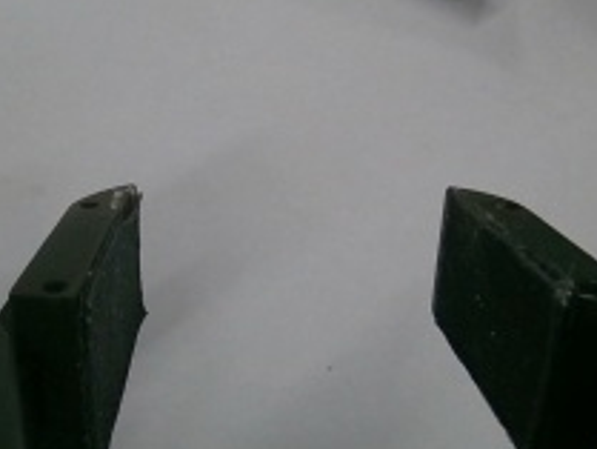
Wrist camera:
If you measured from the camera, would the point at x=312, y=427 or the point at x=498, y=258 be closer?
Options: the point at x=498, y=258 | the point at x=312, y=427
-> the point at x=498, y=258
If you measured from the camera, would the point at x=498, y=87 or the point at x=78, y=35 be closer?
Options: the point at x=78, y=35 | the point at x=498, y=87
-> the point at x=78, y=35
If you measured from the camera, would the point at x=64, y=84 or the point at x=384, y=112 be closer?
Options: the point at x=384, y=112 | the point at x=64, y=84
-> the point at x=64, y=84
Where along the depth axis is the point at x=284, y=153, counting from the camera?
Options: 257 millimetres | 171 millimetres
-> 171 millimetres
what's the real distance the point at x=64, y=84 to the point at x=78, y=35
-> 16 millimetres.
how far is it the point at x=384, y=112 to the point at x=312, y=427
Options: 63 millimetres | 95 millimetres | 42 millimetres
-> 95 millimetres
